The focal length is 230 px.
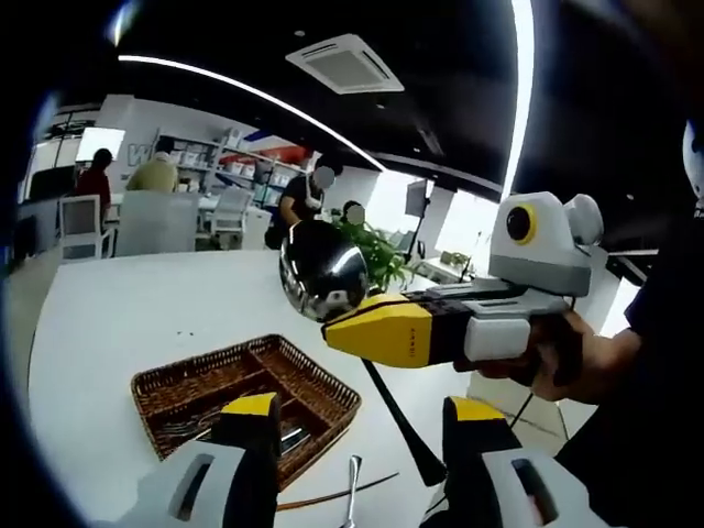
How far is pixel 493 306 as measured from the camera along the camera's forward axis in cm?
9.8

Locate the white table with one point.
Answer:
[132,319]

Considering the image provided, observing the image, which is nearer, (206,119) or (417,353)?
(417,353)

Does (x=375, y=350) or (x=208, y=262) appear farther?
(x=208, y=262)

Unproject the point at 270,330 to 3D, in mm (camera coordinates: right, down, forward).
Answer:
(-255, 119, 578)

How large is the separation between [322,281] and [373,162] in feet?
20.488

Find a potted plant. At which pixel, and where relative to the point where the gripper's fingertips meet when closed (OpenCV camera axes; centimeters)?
(380,259), offset (5.0, -13.7, 61.9)

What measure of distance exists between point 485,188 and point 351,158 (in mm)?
3704

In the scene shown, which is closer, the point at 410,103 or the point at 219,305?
the point at 219,305

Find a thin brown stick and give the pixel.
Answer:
(329, 497)

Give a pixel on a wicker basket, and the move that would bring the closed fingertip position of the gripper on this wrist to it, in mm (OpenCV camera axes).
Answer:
(220,359), offset (-280, 92, 249)

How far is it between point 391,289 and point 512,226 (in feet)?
3.860

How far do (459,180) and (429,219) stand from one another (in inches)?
49.41

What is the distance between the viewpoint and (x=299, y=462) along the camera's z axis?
9.81 inches

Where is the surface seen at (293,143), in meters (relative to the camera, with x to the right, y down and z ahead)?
(-1.880, -3.710, 5.014)

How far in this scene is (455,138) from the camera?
10.354ft

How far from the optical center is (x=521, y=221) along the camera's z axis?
118 mm

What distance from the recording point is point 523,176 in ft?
10.467

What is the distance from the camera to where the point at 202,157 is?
3.445 metres

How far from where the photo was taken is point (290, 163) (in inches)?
206.47

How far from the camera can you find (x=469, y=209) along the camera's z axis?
4.902 meters
